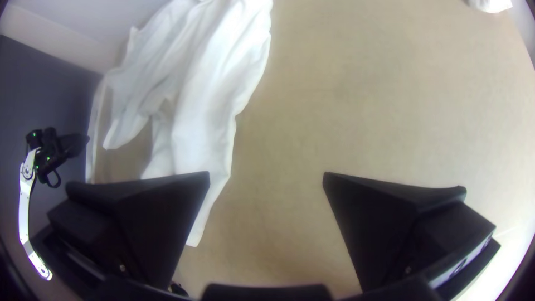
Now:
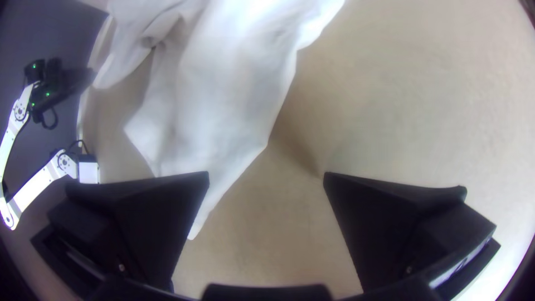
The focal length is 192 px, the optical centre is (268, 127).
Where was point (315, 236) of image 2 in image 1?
[267, 230]
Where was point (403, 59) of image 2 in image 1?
[302, 104]
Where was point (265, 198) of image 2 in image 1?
[234, 209]
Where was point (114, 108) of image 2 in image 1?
[125, 165]
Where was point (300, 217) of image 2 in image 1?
[255, 218]
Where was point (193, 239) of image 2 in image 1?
[197, 250]
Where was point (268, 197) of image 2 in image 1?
[236, 208]
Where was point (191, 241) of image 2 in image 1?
[196, 252]
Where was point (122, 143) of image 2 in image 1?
hidden
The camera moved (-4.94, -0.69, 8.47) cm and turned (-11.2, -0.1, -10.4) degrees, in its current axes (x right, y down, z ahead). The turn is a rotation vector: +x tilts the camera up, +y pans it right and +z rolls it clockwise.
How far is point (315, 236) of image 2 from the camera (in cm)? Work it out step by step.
Same point in image 1: (267, 230)
Lens distortion: too large to triangulate
Depth ≈ 11.5 cm
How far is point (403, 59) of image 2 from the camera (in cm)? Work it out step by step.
Same point in image 1: (302, 104)
Lens distortion: too large to triangulate
Depth ≈ 10.0 cm
